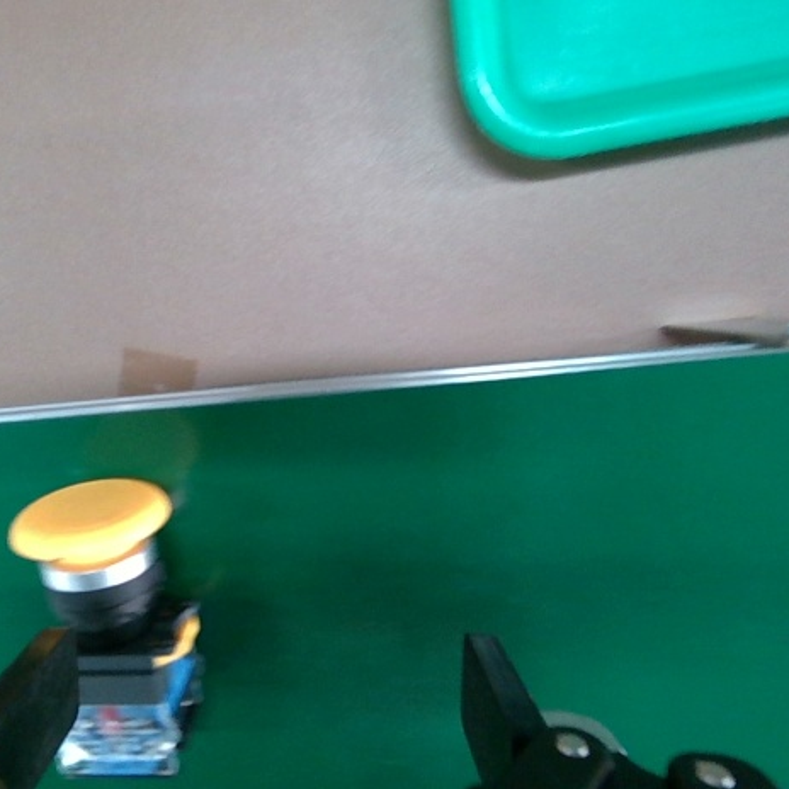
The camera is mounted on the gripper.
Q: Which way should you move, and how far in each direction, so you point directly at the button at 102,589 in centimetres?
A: left 4.6 centimetres, up 1.1 centimetres
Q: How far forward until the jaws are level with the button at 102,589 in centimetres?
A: roughly 1.2 centimetres
